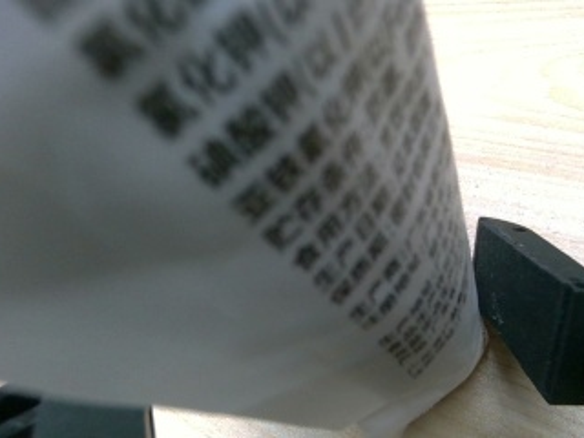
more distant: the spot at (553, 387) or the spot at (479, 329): the spot at (479, 329)
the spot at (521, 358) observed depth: 0.072 meters
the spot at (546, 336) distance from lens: 0.064 meters
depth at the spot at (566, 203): 0.109 meters
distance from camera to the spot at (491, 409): 0.090 meters
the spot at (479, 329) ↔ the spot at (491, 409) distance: 0.022 meters
